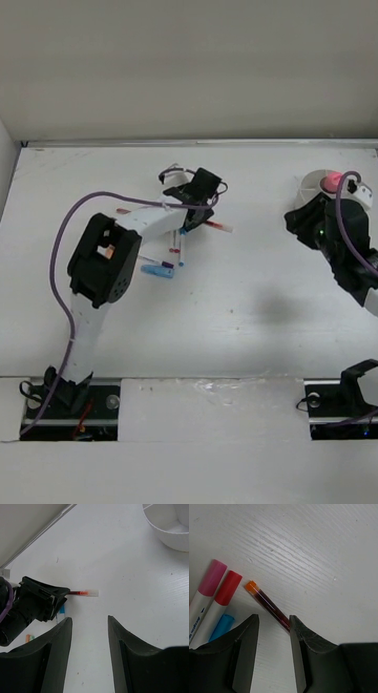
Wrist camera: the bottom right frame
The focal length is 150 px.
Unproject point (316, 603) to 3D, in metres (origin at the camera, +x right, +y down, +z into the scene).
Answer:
(0.037, 0.006, 0.175)

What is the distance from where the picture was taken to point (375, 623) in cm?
21.5

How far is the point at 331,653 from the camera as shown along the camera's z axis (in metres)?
0.039

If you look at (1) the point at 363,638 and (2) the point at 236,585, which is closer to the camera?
(2) the point at 236,585

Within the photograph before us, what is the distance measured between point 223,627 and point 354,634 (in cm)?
16.5

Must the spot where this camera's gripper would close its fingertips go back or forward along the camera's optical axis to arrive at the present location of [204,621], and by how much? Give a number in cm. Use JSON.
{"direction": "back", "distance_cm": 1.9}

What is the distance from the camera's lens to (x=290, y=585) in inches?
6.25

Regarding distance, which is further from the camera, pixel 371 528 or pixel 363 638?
pixel 363 638

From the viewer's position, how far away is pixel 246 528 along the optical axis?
0.133 m

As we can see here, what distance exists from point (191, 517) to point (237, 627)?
93 millimetres

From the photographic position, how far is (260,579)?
147mm

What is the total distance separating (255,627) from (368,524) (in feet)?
0.542

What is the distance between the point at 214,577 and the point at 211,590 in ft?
0.035

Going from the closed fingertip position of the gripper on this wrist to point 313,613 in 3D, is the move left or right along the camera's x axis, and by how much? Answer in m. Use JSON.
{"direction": "right", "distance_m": 0.044}

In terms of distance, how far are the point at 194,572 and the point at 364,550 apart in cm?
17.9

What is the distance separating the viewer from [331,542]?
163 mm

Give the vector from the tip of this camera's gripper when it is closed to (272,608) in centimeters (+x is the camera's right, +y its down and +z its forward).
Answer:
(-0.1, -0.9, 0.3)

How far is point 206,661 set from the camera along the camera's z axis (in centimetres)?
4.6

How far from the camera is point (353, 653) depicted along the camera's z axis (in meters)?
0.033

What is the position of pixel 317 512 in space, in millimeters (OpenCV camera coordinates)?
(33, -83, 151)

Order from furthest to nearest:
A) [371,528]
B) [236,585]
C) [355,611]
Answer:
[355,611] > [371,528] > [236,585]

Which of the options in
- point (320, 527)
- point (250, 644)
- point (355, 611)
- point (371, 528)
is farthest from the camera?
point (355, 611)

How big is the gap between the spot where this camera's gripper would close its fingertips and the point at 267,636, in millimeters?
28

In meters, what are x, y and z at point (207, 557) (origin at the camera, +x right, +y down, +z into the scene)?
(-0.064, -0.035, 0.128)

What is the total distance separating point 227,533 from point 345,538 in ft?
0.399

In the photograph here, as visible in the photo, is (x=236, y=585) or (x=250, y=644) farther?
(x=236, y=585)

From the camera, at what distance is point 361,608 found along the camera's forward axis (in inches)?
7.85
